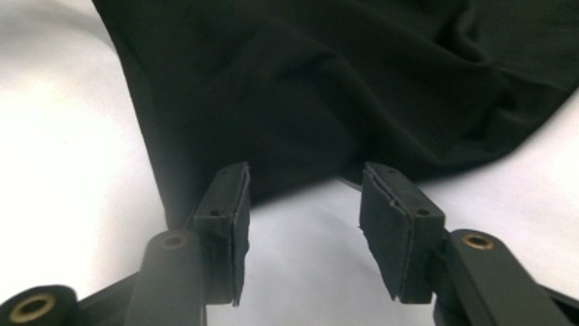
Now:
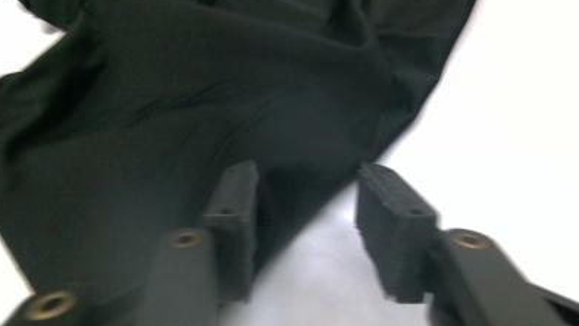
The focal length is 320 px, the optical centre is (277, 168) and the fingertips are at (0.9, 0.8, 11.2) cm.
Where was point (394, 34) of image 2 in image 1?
[508, 73]
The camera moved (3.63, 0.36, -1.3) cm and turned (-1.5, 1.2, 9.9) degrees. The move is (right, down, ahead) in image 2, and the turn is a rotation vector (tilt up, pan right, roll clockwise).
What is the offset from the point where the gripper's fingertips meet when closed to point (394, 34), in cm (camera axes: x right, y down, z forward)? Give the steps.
Same point in image 1: (508, 73)
Lens distortion: small
Without the rotation = (508, 73) rotated by (1.5, -1.2, -9.9) degrees = (480, 28)
Disparity in x = 480 - 394 = 86 px
Pixels from centre = 480 - 277 = 203 px
Depth = (focal length × move right - pixels from centre × move ahead) / disparity = (320 × 3.63 - 203 × (-1.3)) / 86 = (1161.6 - (-263.9)) / 86 = 1425.5 / 86 = 16.6 cm
Right of the camera = (x - centre x) × depth / focal length = (394 - 277) × 16.6 / 320 = 6.1 cm
Down from the camera = (y - centre y) × depth / focal length = (34 - 168) × 16.6 / 320 = -7.0 cm
From the fingertips = (right, down, depth) - fingertips = (6.1, -7.0, 16.6) - (0.9, 0.8, 11.2) = (5.2, -7.8, 5.4) cm
Is that point where the fingertips would close? no
